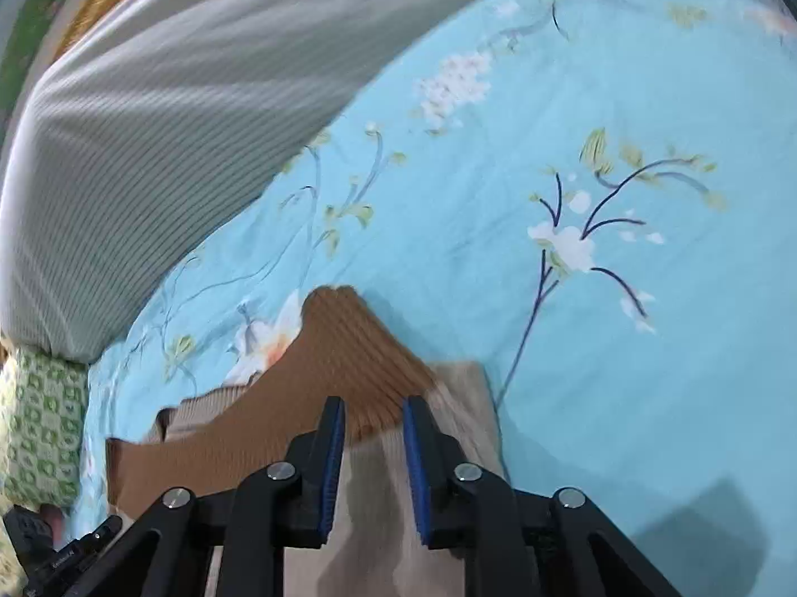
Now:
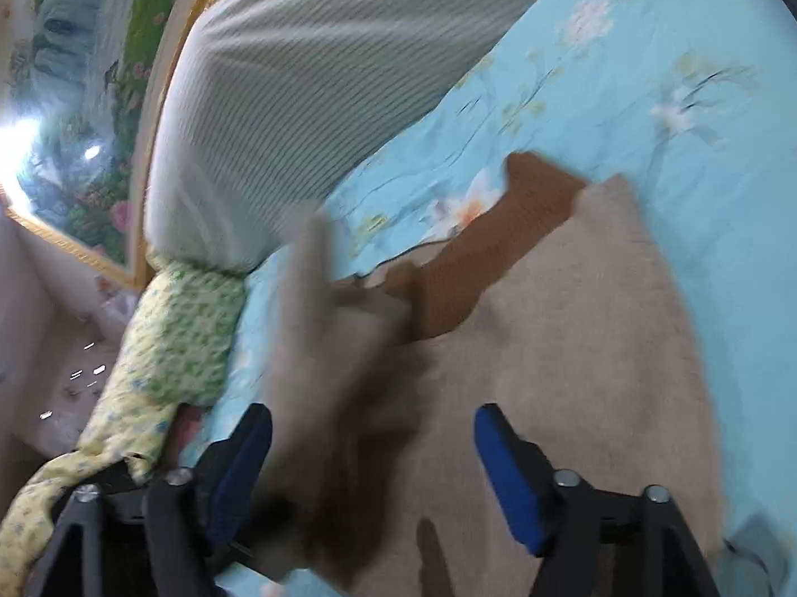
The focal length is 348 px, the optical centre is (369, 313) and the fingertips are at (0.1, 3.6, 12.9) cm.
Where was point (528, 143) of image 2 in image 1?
[345, 269]
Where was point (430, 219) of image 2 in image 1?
[238, 350]
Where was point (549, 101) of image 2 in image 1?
[381, 202]
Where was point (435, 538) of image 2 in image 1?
out of view
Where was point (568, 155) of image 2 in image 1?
[396, 297]
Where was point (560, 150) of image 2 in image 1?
[386, 287]
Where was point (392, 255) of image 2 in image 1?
[197, 392]
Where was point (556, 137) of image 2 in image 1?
[384, 264]
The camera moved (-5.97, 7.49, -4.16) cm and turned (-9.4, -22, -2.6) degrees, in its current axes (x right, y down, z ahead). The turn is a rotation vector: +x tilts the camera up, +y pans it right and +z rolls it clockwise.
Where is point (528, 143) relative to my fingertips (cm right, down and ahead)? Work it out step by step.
In image 1: (345, 269)
Lens distortion: too large to triangulate
Estimated depth: about 23.0 cm
Right of the camera: about 12.5 cm
Down from the camera: about -13.5 cm
From the fingertips = (right, down, depth) - fingertips = (12.5, -13.5, 23.0) - (0.1, 3.6, 12.9) = (12.4, -17.1, 10.1) cm
Between the fingers? no
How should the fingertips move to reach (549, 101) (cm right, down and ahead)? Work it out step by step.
In image 1: (381, 202)
Lens distortion: too large to triangulate
Estimated depth: about 21.4 cm
Right of the camera: about 14.5 cm
Down from the camera: about -17.2 cm
From the fingertips = (right, down, depth) - fingertips = (14.5, -17.2, 21.4) - (0.1, 3.6, 12.9) = (14.4, -20.8, 8.5) cm
Between the fingers? no
